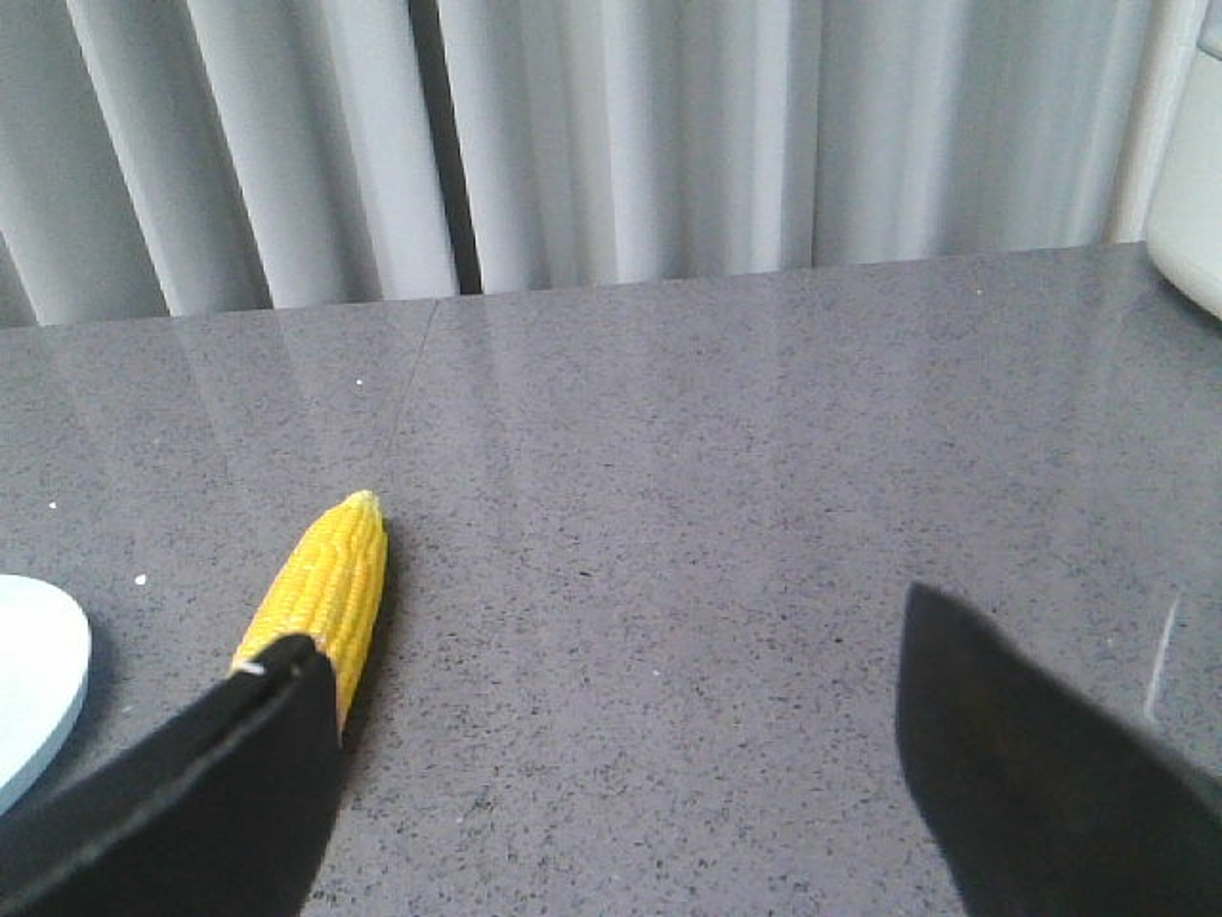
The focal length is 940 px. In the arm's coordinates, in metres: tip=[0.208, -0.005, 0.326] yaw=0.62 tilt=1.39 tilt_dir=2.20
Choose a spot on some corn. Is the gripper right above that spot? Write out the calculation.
Corn: pixel (325, 597)
Where the gripper would land: below the image
Error right in the image ≈ -0.142 m
Error up in the image ≈ 0.227 m
Image right, in the arm's axes = (cos(yaw), sin(yaw)) = (cos(0.62), sin(0.62)) = (0.814, 0.581)
Image up, in the arm's axes = (-sin(yaw), cos(yaw)) = (-0.581, 0.814)
Move = error right × image right + error up × image up = -0.142 × (0.814, 0.581) + 0.227 × (-0.581, 0.814) = (-0.247, 0.102) m
New position = tip + move = (0.208, -0.005) + (-0.247, 0.102) = (-0.039, 0.097) m
Length of the move = √((-0.247)² + 0.102²) = 0.267 m
Lined up (within 0.02 m)? 0.267 ≥ 0.02, so no
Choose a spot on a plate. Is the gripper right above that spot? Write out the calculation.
Plate: pixel (44, 644)
Where the gripper would land: below the image
Error right in the image ≈ -0.283 m
Error up in the image ≈ 0.242 m
Image right, in the arm's axes = (cos(yaw), sin(yaw)) = (cos(0.62), sin(0.62)) = (0.814, 0.581)
Image up, in the arm's axes = (-sin(yaw), cos(yaw)) = (-0.581, 0.814)
Move = error right × image right + error up × image up = -0.283 × (0.814, 0.581) + 0.242 × (-0.581, 0.814) = (-0.371, 0.033) m
New position = tip + move = (0.208, -0.005) + (-0.371, 0.033) = (-0.163, 0.028) m
Length of the move = √((-0.371)² + 0.033²) = 0.372 m
Lined up (within 0.02 m)? 0.372 ≥ 0.02, so no
